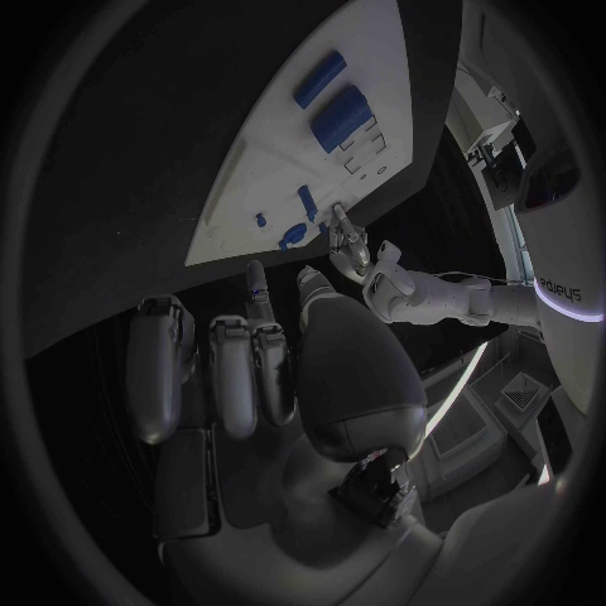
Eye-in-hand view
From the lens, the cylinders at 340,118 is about 12.8 centimeters away.
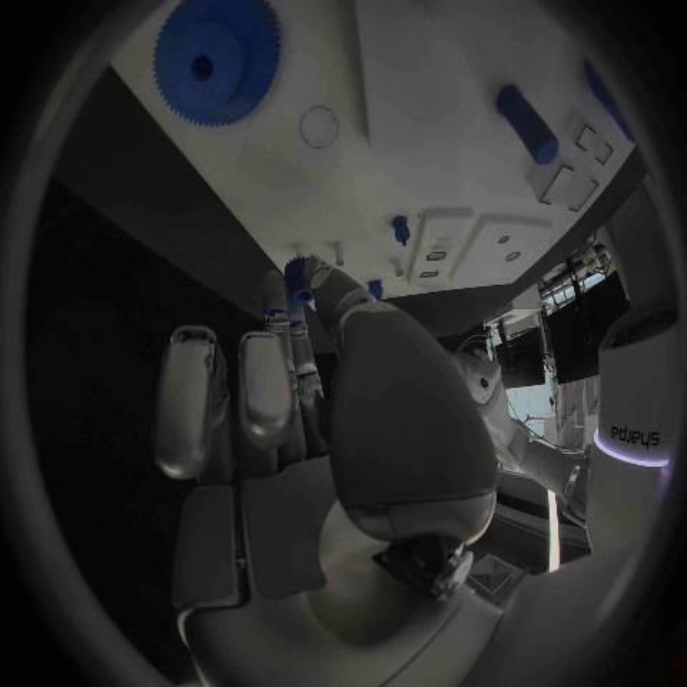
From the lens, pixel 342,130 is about 8.8 centimeters away.
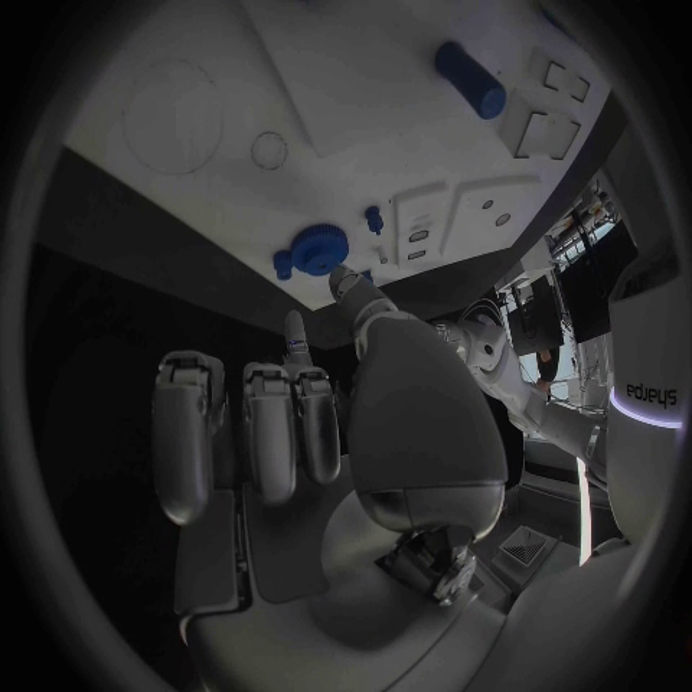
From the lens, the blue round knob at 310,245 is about 17.5 centimeters away.
